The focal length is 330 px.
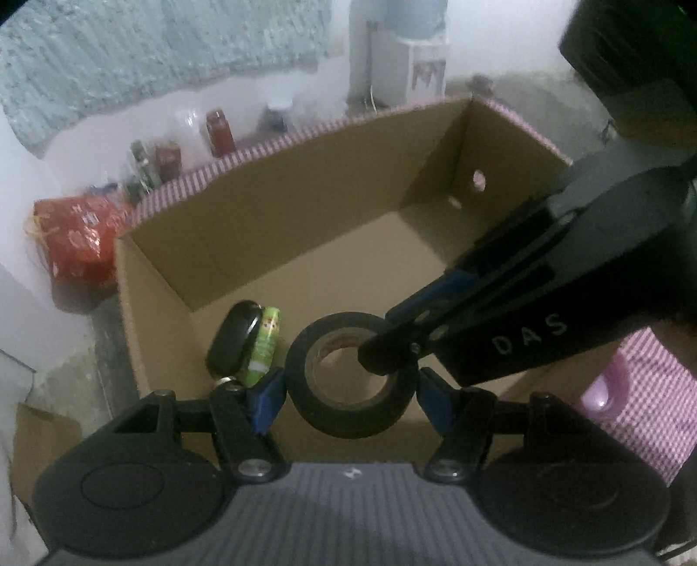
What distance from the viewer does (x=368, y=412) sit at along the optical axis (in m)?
0.13

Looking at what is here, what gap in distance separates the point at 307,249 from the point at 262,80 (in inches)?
45.91

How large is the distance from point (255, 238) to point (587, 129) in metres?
2.01

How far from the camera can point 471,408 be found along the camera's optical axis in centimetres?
8.7

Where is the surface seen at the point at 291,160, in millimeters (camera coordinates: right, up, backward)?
(-45, 97, -222)

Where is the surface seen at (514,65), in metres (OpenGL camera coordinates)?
(1.069, 1.503, -1.577)

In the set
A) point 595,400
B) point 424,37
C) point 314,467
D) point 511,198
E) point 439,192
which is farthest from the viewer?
point 424,37

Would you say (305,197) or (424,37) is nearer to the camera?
(305,197)

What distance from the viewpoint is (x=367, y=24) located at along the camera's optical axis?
1.05 m

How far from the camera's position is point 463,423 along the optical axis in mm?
79

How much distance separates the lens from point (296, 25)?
935 millimetres

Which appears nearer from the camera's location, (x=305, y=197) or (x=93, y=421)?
(x=305, y=197)

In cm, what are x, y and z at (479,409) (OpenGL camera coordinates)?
(3.7, -3.4, -8.5)

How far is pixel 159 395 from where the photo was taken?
0.09m

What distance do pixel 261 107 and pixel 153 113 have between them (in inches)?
17.75

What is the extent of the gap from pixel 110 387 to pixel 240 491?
937mm

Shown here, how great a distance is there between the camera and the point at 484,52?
1.41m

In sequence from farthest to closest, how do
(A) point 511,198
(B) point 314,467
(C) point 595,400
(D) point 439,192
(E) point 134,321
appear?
1. (D) point 439,192
2. (A) point 511,198
3. (C) point 595,400
4. (E) point 134,321
5. (B) point 314,467

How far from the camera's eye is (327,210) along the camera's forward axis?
10.95 inches

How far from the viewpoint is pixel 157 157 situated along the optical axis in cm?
102.5

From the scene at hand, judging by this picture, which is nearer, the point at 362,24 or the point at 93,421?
the point at 93,421

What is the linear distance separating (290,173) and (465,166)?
18.1 cm
